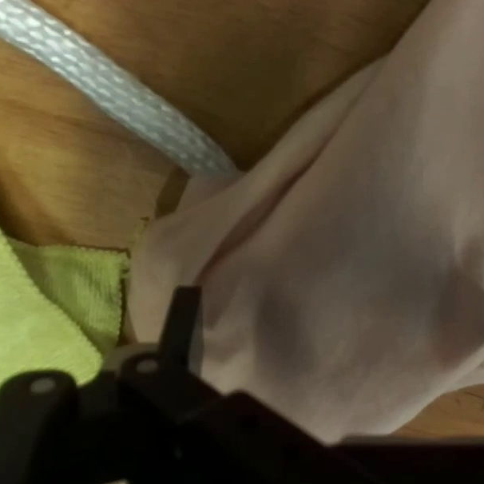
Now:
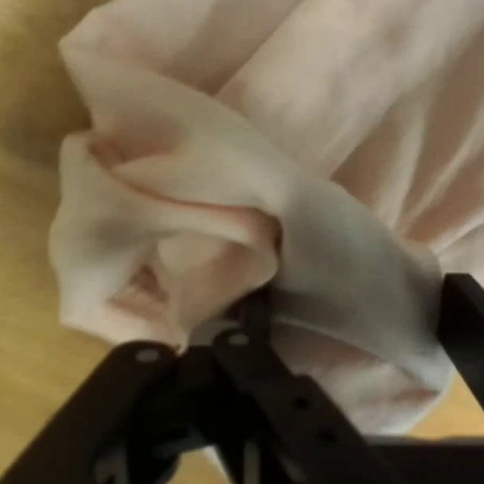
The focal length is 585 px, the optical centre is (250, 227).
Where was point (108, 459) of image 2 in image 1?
on the gripper
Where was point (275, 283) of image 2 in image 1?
moved
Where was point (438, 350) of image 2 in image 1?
moved
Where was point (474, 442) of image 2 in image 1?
on the gripper
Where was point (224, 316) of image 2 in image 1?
moved
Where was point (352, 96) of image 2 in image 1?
out of view
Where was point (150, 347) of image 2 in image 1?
on the gripper
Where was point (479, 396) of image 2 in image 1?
on the gripper
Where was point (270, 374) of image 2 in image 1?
on the gripper
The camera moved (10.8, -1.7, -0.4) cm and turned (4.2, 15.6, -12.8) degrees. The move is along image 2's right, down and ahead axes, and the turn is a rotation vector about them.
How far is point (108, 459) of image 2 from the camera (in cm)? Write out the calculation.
Same point in image 1: it moves with the camera, so can't triangulate
Depth ≈ 9.0 cm
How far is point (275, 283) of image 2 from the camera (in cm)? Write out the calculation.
Same point in image 1: it moved, so can't triangulate
Depth ≈ 15.0 cm
